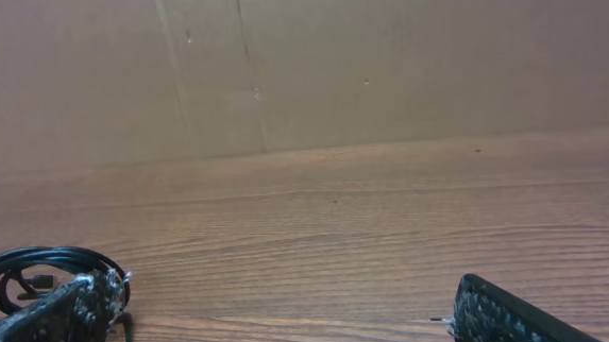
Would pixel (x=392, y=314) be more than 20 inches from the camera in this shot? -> no
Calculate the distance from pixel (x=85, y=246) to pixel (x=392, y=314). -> Best guess: 15.9 inches.
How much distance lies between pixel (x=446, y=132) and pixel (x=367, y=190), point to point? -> Roughly 8.2 inches in a straight line.
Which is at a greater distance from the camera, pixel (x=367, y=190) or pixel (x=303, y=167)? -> That's pixel (x=303, y=167).
